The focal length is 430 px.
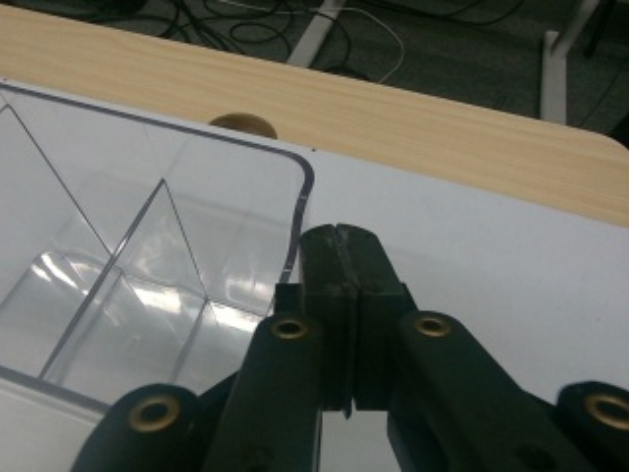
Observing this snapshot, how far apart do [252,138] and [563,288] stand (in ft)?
0.568

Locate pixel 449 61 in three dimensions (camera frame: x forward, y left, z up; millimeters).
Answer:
(1408, -437, 567)

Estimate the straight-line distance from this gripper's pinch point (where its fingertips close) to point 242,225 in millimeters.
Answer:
103

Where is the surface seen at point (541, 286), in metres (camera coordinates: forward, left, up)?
(0.200, -0.104, -0.023)

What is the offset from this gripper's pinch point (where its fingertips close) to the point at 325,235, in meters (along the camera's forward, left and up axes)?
(-0.013, 0.001, 0.007)

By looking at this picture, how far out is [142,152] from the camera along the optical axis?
0.754ft

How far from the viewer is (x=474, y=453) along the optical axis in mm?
50

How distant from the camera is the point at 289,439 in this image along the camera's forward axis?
5.1 cm

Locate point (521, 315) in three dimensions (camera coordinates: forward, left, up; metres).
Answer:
(0.192, -0.091, -0.035)

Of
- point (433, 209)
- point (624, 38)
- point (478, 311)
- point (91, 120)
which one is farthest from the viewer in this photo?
point (624, 38)

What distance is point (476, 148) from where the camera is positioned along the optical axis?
0.279 meters

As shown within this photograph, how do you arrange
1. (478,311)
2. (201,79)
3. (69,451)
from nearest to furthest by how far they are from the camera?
(69,451) < (478,311) < (201,79)

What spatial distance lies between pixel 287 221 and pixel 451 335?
14.8 cm

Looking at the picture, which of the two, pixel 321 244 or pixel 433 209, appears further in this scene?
pixel 433 209

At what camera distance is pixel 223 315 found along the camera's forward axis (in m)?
0.182

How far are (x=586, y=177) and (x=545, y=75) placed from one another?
4.270 ft

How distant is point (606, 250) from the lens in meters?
0.214

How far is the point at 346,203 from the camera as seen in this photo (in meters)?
0.219

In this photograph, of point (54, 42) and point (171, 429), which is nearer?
point (171, 429)

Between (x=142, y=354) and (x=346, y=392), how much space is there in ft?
0.385

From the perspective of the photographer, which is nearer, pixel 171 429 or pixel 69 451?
pixel 171 429

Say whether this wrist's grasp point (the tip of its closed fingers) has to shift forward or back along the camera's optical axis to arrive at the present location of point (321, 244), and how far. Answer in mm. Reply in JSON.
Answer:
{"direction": "back", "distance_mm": 18}

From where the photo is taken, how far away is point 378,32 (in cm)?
147.5

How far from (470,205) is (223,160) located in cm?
13.2

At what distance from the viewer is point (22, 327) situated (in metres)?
0.173

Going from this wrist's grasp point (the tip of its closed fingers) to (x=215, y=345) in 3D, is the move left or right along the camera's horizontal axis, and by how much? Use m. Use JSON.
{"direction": "left", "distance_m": 0.045}

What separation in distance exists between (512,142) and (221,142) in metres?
0.187
